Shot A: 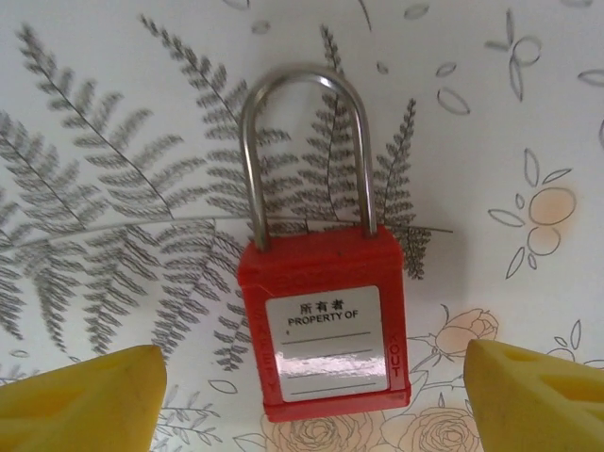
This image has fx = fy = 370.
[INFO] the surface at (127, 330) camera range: 4.3 in.
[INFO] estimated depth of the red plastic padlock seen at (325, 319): 3.5 in.
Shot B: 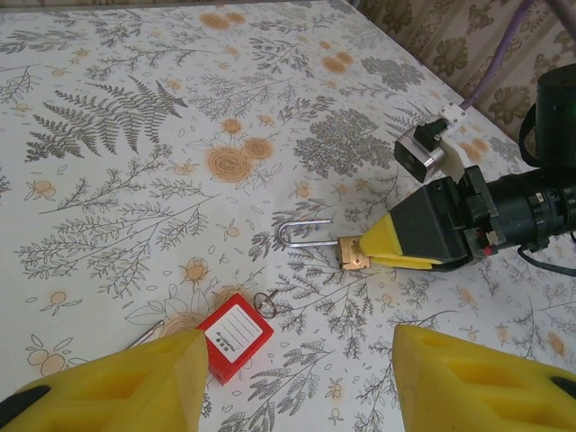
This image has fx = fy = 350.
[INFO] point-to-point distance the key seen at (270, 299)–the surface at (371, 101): 14.0 in.
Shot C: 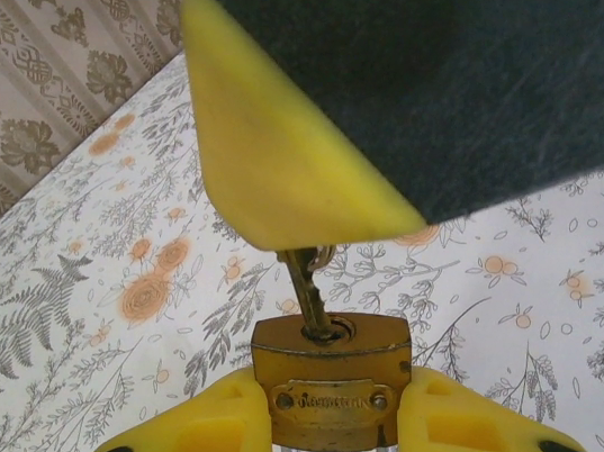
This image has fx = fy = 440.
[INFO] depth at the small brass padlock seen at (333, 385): 3.2 in.
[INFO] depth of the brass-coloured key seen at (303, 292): 3.3 in.
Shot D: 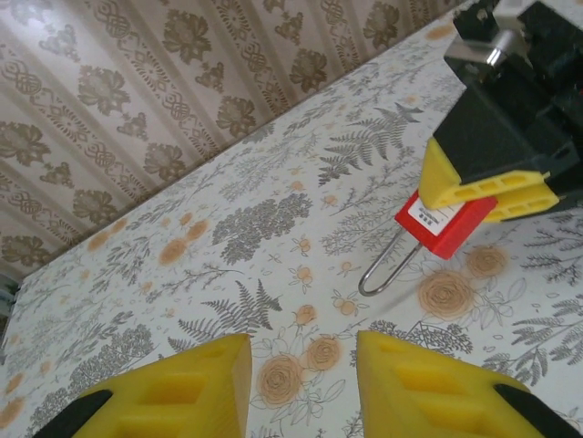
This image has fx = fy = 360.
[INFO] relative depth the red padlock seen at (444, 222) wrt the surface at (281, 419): -2.4 in.
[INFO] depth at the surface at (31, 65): 18.1 in.
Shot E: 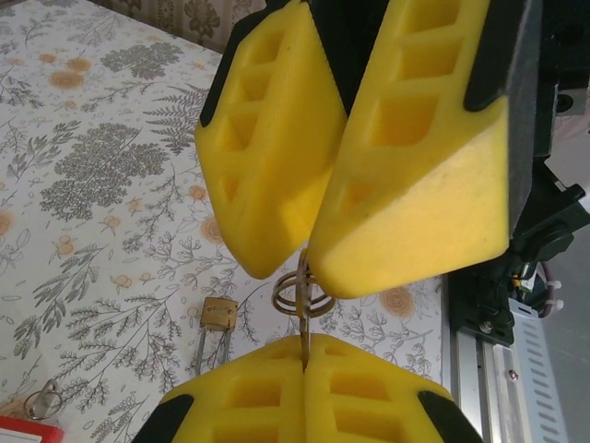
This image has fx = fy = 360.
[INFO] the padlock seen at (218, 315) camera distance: 12.2 in.
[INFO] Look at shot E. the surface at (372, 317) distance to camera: 14.2 in.
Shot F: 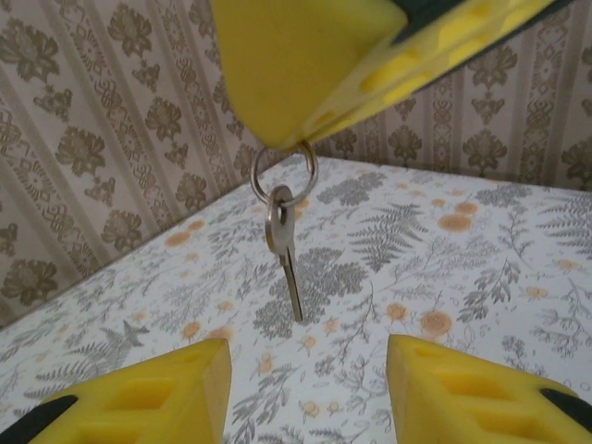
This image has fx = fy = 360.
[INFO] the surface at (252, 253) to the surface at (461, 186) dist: 13.0 in.
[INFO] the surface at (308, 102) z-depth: 2.3 in.
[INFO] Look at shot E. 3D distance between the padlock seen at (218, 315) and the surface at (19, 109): 13.7 in.
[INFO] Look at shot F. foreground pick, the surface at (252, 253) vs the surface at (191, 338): The surface at (191, 338).
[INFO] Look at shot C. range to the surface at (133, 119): 22.1 in.
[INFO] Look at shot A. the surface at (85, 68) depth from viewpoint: 3.6 in.
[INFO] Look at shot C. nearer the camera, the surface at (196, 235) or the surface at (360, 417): The surface at (360, 417).
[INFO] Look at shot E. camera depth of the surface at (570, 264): 19.9 in.
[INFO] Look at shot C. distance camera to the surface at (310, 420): 3.3 in.
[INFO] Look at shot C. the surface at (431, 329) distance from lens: 10.4 in.
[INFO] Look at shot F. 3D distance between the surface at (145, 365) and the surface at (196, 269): 16.9 in.
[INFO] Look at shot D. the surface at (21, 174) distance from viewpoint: 20.8 in.
